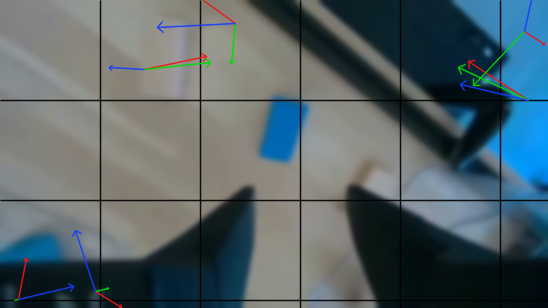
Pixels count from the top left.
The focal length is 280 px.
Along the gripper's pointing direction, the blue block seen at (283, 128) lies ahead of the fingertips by 160 mm.
